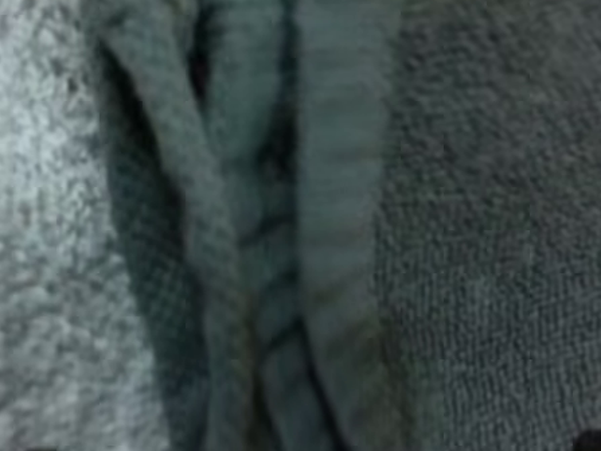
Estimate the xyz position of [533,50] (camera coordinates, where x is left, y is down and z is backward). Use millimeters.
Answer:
(-43, -32, -154)

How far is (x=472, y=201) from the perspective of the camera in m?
0.146

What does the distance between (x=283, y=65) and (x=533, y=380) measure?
7.5 cm

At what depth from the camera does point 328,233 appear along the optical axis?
125 millimetres

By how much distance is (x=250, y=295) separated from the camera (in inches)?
4.87

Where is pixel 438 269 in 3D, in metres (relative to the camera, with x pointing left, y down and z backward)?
(-0.024, 0.008, -0.143)

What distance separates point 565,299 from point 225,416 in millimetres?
71

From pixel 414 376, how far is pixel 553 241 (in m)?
0.049

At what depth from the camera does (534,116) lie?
15.3 cm

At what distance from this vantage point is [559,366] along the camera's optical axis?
0.157 m

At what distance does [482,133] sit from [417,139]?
14mm

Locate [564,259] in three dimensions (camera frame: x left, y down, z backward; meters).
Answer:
(-0.050, 0.006, -0.157)

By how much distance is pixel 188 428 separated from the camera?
126 millimetres

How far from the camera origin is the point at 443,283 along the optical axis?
0.143 meters

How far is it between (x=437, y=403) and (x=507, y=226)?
4.1 centimetres

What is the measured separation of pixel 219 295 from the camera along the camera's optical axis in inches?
4.86

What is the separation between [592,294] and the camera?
0.526 ft
